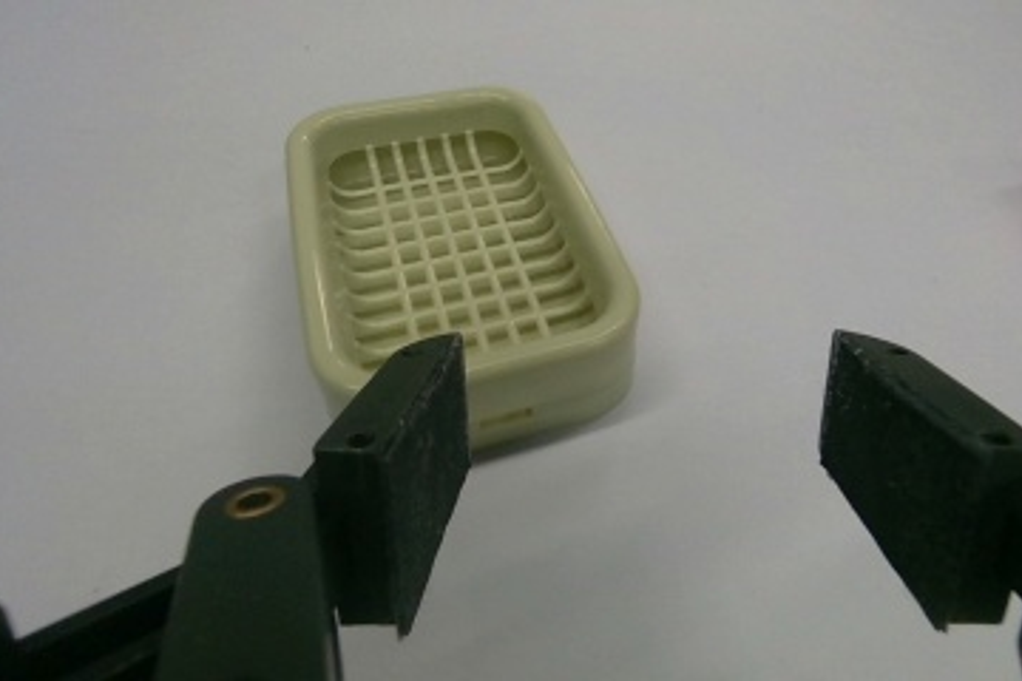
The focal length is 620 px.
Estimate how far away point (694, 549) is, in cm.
15.4
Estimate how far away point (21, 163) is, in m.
0.230
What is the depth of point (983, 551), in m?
0.069
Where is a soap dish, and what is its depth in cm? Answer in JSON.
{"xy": [455, 242], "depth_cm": 19.4}
